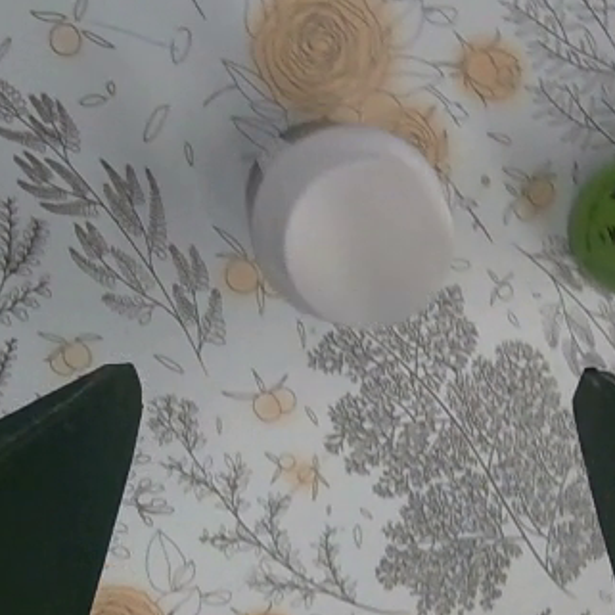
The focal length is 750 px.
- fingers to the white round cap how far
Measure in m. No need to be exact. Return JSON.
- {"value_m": 0.04}
